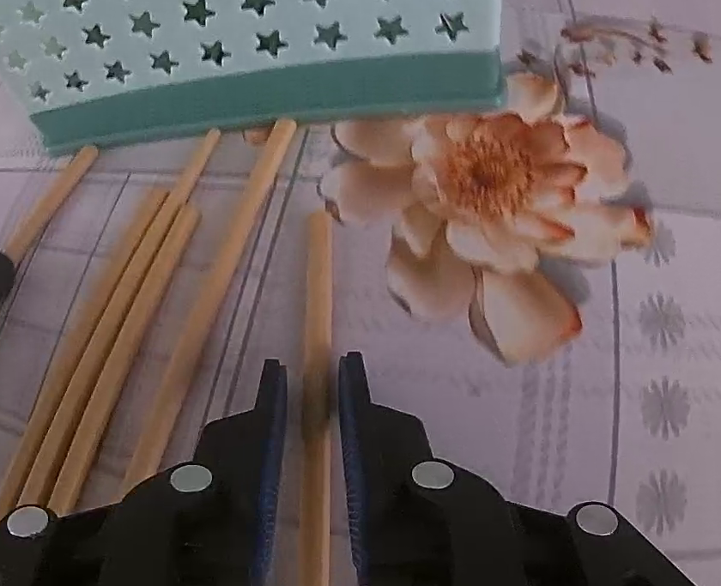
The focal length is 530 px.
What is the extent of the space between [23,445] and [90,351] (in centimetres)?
3.6

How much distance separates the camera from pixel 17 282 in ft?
0.510

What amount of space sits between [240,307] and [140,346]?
0.031 m

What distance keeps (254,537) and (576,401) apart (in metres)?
0.082

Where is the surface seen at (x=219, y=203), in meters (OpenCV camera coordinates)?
(-0.044, -0.028, 0.159)

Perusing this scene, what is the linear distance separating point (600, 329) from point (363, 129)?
0.312 feet

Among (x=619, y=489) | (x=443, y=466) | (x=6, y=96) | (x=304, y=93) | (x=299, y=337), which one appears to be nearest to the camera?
(x=443, y=466)

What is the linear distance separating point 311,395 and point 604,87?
14.1 centimetres

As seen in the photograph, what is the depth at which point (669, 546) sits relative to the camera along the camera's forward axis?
0.098 meters

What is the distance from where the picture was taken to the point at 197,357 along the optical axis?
13.6cm

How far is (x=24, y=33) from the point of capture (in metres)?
0.129

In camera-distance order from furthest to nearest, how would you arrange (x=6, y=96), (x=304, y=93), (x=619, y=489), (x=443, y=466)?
(x=6, y=96)
(x=304, y=93)
(x=619, y=489)
(x=443, y=466)

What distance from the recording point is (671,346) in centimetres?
12.0

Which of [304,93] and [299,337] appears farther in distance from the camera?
[304,93]

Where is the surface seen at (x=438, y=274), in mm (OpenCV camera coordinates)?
(20, -5, 138)

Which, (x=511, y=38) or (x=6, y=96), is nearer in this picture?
(x=511, y=38)

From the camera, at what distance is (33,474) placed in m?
0.122

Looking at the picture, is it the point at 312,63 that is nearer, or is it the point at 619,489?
the point at 619,489

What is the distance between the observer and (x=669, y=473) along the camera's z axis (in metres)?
0.106

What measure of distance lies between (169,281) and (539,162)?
11.6 cm

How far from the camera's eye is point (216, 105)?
6.38 inches

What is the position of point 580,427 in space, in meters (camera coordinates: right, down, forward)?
(0.052, 0.032, 0.115)

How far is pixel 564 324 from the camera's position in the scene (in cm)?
12.7
